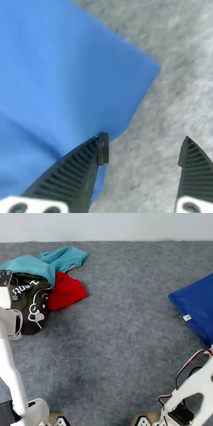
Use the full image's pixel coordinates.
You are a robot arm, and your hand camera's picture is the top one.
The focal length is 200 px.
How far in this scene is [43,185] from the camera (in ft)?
0.28

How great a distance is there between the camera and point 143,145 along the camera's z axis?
6.00 inches

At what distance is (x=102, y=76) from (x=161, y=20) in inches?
2.07

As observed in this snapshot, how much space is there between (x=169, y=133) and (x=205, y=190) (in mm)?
69

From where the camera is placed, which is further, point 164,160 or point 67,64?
point 164,160

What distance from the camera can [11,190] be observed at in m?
0.15

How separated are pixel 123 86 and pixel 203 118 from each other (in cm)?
6.5

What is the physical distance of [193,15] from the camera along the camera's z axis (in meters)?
0.13

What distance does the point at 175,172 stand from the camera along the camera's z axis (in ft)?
0.51

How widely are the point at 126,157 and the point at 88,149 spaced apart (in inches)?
2.03

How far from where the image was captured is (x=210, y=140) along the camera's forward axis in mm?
146

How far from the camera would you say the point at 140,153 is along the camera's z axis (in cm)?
15.4

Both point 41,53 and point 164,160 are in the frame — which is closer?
point 41,53

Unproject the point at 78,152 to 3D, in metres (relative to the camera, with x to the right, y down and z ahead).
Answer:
(-0.015, 0.024, 0.109)

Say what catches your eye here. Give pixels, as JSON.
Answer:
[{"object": "blue shirt", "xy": [43, 84]}]

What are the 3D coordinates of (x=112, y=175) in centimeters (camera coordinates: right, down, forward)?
(0.5, 5.5, 16.1)

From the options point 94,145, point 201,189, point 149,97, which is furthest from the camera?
point 149,97

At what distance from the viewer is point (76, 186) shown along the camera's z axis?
3.52 inches
